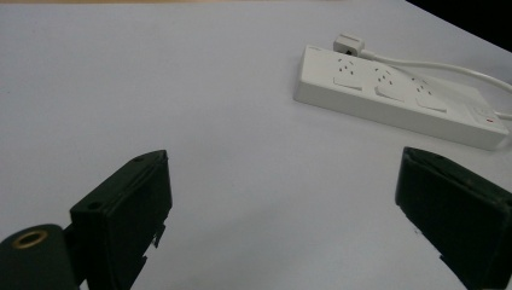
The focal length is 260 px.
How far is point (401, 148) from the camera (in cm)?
25.0
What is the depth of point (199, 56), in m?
0.307
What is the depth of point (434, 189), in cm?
7.6
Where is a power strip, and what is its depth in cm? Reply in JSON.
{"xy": [349, 85], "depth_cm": 26.5}
